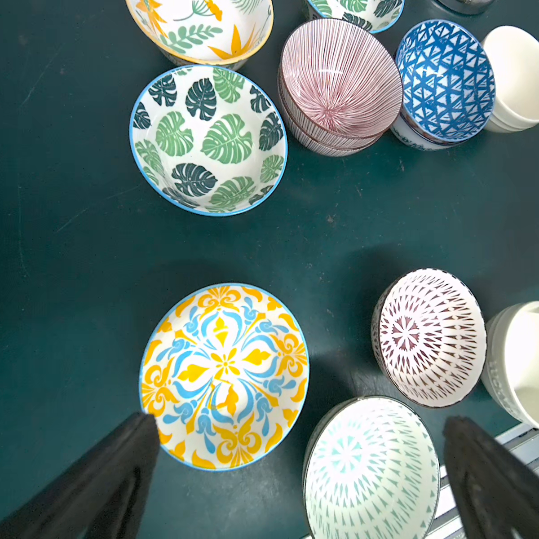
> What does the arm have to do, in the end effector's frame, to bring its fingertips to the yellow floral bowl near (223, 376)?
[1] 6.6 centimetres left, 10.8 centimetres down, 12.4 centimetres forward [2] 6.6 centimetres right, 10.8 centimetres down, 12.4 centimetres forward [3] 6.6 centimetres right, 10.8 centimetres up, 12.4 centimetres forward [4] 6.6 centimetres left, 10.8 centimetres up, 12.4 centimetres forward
1
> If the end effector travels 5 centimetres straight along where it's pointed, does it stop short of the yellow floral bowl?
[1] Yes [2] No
1
